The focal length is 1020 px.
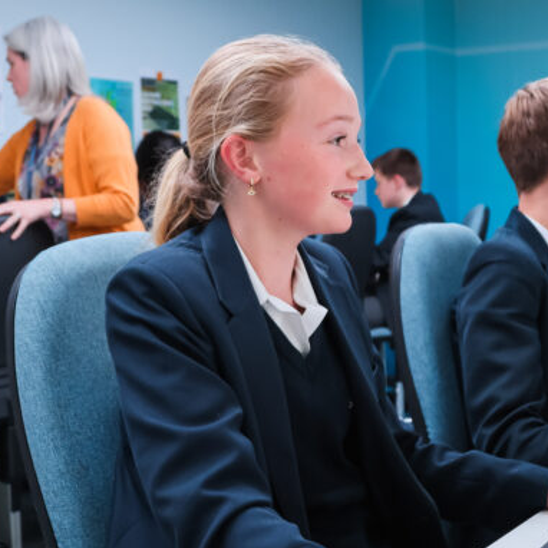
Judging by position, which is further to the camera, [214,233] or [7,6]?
[7,6]

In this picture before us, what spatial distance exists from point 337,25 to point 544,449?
5.61 meters

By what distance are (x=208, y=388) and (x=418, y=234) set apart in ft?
2.74

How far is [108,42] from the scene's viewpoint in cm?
504

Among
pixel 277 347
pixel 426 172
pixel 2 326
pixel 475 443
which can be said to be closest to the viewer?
pixel 277 347

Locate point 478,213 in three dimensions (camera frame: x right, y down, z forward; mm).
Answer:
(1008, -302, 5040)

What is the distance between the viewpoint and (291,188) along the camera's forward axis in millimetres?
1150

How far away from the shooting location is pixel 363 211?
474 centimetres

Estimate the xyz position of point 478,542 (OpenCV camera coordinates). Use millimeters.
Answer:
(294, 386, 1491)

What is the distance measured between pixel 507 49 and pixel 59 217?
16.0 ft

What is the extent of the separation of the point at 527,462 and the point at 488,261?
0.41 m

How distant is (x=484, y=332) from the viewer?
5.05 feet

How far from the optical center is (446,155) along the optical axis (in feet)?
22.8

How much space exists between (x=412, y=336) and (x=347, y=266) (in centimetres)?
32

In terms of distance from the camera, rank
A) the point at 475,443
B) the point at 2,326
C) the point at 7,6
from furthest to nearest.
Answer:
the point at 7,6 > the point at 2,326 > the point at 475,443

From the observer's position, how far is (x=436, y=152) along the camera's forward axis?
6.80 m

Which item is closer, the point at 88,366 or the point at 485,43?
the point at 88,366

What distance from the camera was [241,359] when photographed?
41.0 inches

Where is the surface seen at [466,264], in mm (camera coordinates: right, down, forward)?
(328, -16, 1738)

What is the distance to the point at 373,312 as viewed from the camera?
482 cm

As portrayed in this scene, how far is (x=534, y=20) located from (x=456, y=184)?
47.5 inches

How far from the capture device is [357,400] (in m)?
1.17

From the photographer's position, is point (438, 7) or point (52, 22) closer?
point (52, 22)
